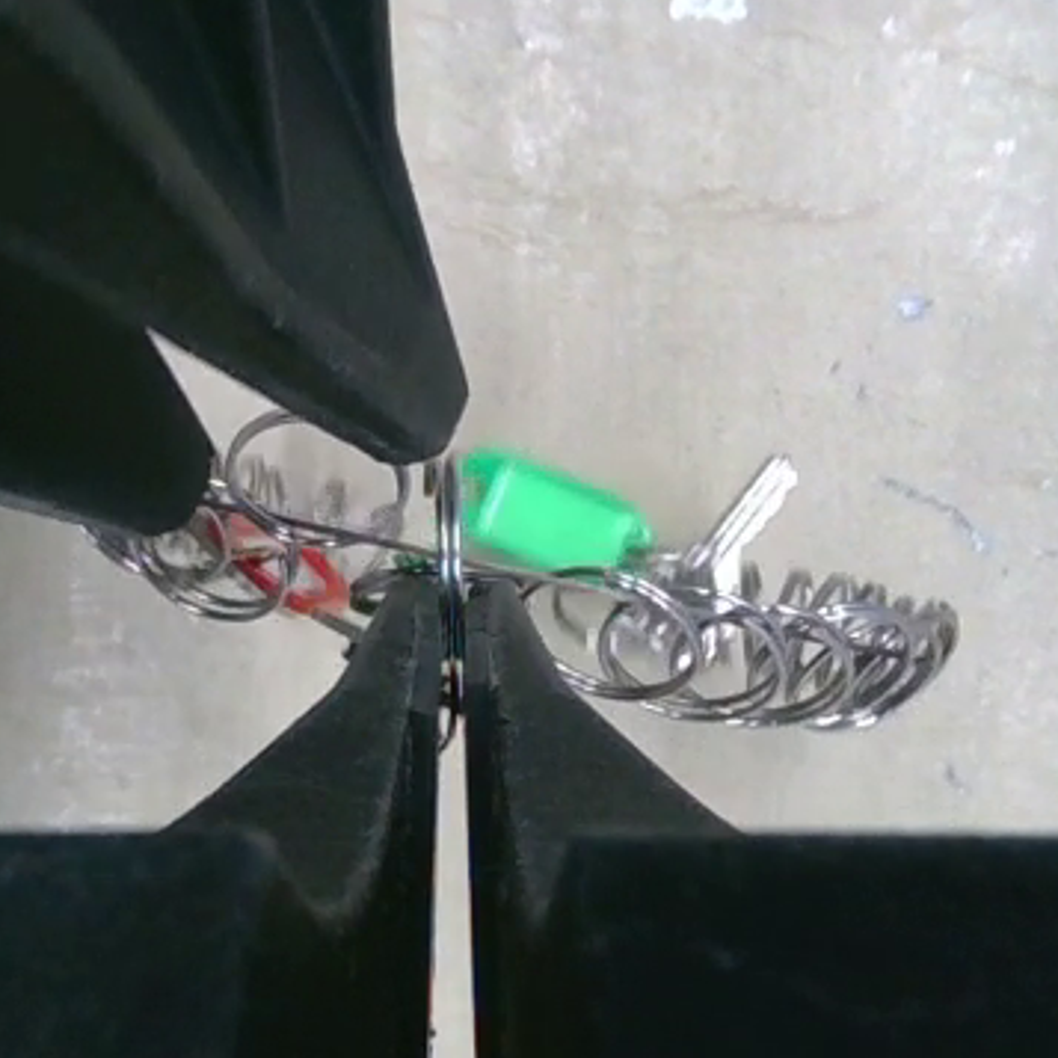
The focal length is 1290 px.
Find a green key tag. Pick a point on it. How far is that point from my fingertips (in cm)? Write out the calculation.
Where the fingertips would meet: pixel (454, 606), depth ≈ 15.0 cm
Green key tag: pixel (543, 520), depth ≈ 27.7 cm
Forward = object depth - fingertip depth = 27.7 - 15.0 = 12.7 cm
Right of the fingertips ≈ 1.8 cm
Down from the fingertips ≈ -0.5 cm
Straight-line distance = √(forward² + right² + down²) = √(12.7² + 1.8² + (-0.5)²) = 12.8 cm
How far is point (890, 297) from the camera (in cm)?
29.0
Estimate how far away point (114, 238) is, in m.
0.078
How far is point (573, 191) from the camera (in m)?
0.293
